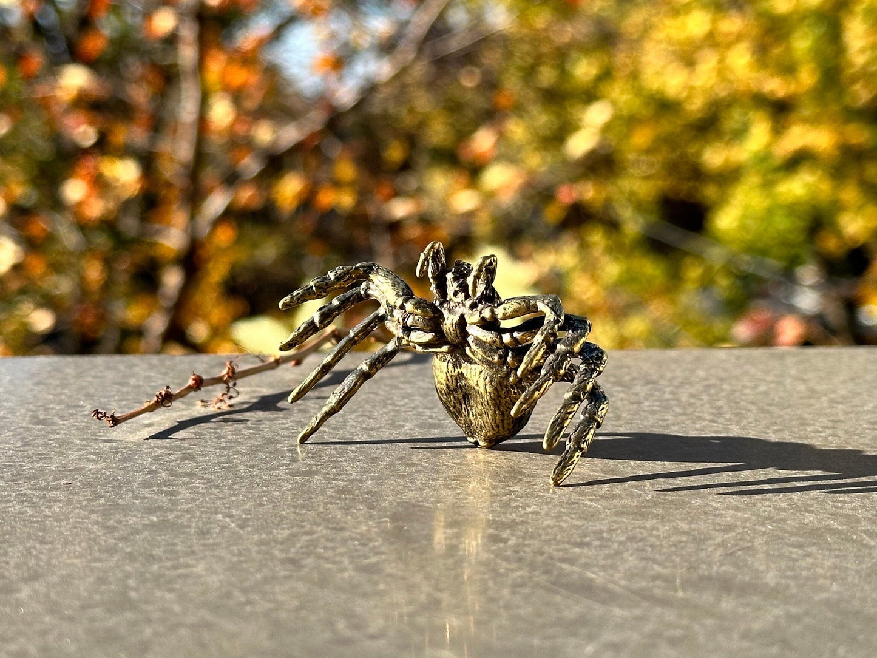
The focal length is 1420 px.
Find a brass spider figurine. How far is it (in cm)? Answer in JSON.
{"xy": [464, 350], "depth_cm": 17.7}
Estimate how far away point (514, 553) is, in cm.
15.2
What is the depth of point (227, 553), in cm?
15.2
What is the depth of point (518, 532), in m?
0.158
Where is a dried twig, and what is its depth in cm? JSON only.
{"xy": [218, 379], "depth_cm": 20.7}
